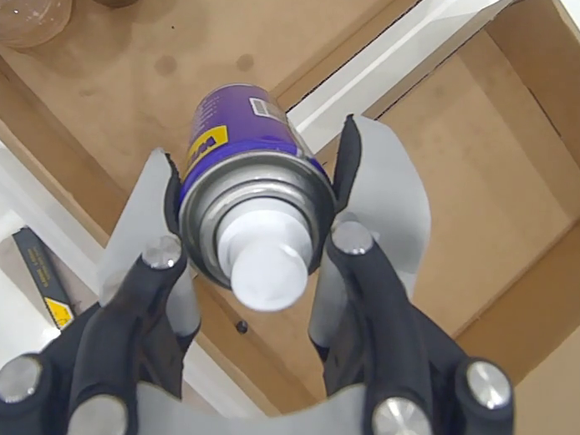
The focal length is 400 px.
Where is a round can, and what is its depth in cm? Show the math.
Pixel: (245, 152)
Endpoints: (182, 185), (330, 185)
Apparent span = 330 - 182 = 148 px
Physical span: about 3.7 cm
Distance from the camera = focal length * physical span / apparent span = 400 * 3.7 / 148 = 10.0 cm
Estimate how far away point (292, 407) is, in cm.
27.5
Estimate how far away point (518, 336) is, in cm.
30.1
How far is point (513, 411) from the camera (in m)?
0.064
